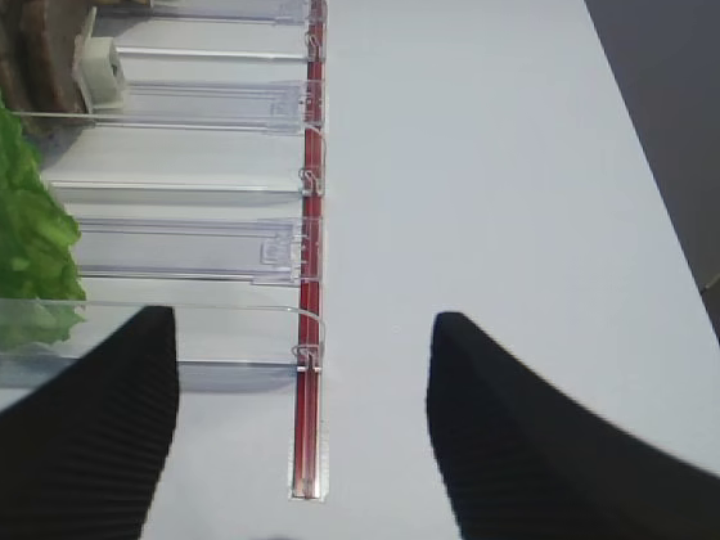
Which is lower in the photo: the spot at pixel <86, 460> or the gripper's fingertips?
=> The spot at pixel <86, 460>.
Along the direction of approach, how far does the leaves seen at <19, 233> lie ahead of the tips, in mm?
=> 133 mm.
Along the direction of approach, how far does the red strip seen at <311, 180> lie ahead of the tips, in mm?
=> 242 mm.
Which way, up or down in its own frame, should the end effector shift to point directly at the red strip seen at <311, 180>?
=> Down.
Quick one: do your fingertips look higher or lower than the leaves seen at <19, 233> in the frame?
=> Lower.
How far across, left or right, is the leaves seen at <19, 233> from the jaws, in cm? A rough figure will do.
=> 12 cm to the left.
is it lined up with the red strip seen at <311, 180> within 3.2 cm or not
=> No.
